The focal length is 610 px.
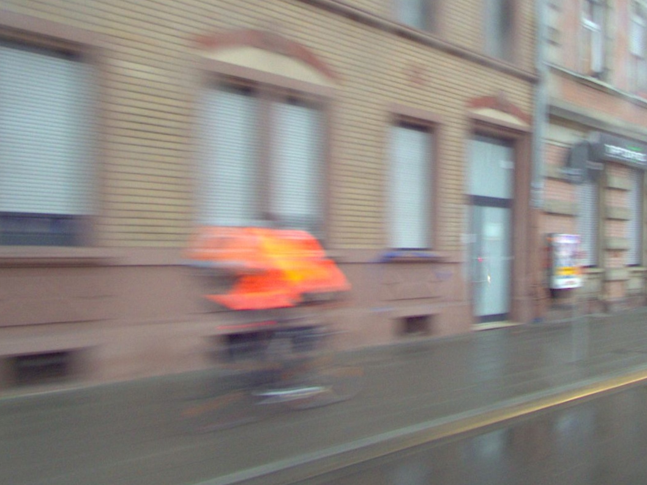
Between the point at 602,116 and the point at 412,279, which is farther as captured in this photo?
the point at 602,116

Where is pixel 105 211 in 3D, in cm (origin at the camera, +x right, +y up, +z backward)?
(-221, 31, -632)

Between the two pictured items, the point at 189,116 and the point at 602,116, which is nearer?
the point at 189,116

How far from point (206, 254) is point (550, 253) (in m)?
8.42

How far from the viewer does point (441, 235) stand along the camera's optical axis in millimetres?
9625

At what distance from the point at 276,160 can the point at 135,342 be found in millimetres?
2805

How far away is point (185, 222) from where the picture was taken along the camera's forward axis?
6.90 m

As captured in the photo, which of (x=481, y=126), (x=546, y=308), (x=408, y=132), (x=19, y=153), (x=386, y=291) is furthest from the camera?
(x=546, y=308)

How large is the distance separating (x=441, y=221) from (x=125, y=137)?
16.8 ft

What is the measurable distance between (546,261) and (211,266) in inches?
336

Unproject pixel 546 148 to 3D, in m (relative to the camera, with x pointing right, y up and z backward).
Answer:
(4.35, 1.76, -11.65)

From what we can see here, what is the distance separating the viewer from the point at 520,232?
1127 centimetres

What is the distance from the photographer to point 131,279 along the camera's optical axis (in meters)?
6.52

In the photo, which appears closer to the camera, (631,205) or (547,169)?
(547,169)

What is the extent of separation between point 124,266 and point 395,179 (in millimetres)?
4394

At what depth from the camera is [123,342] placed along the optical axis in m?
6.42

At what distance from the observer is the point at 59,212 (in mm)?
6261

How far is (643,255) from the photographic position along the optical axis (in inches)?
560

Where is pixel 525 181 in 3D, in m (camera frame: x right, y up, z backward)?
(3.81, 1.11, -11.28)

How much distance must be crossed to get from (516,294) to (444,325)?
2432mm

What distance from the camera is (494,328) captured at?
1025 cm

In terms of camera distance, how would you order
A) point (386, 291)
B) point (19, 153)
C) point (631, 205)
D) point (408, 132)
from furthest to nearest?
point (631, 205) → point (408, 132) → point (386, 291) → point (19, 153)

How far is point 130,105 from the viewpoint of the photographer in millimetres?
6496
